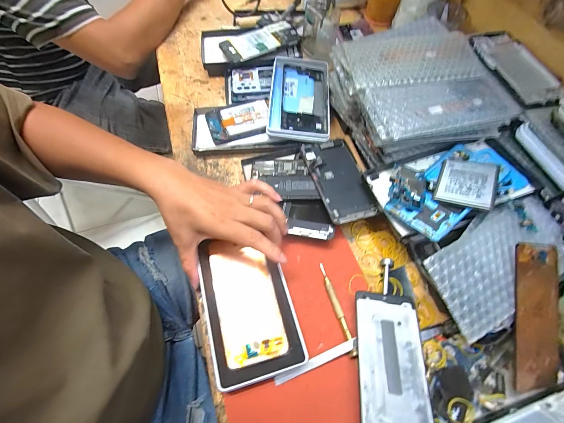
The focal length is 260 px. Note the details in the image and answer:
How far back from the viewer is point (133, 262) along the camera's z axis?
46.6 centimetres

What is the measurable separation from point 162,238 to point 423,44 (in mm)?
521

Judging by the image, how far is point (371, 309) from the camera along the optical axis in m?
0.309

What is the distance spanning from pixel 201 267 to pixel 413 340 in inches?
10.20

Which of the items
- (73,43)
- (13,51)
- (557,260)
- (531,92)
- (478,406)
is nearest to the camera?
(478,406)

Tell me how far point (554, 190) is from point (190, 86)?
1.908ft

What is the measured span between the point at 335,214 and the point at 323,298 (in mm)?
109

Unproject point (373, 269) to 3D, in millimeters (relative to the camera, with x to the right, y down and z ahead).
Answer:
(120, 78, 353)

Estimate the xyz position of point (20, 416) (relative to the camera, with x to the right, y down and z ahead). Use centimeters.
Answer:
(-19.7, 15.4, 18.8)

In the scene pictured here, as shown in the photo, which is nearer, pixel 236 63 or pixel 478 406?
pixel 478 406

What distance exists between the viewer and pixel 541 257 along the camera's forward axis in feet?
0.960

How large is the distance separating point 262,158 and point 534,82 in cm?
39.6

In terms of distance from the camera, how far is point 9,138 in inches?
11.57

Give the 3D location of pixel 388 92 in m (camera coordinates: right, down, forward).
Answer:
(0.134, -0.150, 0.344)

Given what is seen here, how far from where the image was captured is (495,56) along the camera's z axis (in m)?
0.410

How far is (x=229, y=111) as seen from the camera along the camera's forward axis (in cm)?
44.7

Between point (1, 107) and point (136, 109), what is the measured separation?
430 mm

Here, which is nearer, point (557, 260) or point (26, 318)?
point (26, 318)

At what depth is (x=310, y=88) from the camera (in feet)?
1.565

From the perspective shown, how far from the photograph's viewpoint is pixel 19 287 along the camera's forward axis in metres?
0.223

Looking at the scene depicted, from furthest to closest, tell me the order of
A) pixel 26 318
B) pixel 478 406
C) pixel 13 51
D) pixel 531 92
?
pixel 13 51 → pixel 531 92 → pixel 478 406 → pixel 26 318

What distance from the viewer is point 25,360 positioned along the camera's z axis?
0.684ft

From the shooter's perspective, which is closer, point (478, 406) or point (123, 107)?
point (478, 406)
